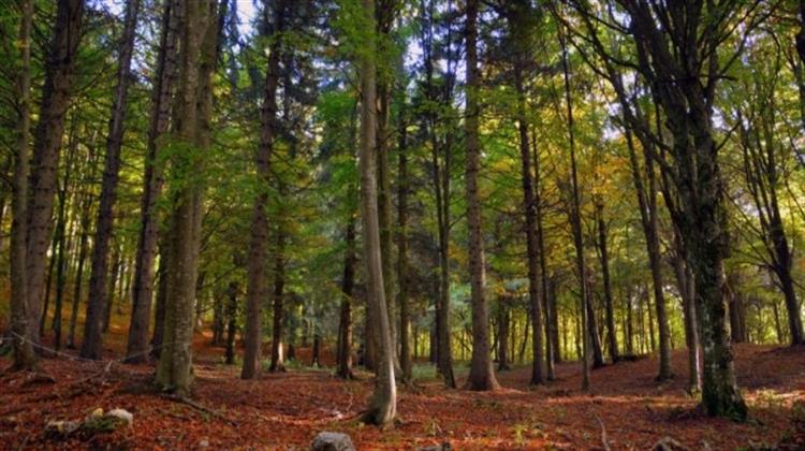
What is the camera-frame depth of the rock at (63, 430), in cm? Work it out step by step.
Edges: (44, 428), (79, 428)
True span parallel to the image plane ≈ 34.6 cm
Span in the image = 79 - 44 = 35 px
Focal length ≈ 510 px
Depth = focal length * true span / span in the image = 510 * 34.6 / 35 = 504.2 cm
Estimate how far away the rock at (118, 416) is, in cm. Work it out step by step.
Edges: (107, 411), (133, 423)
True span parallel to the image plane ≈ 29.3 cm
Span in the image = sqrt((133 - 107)^2 + (423 - 411)^2) = 29 px
Depth = focal length * true span / span in the image = 510 * 29.3 / 29 = 515.3 cm
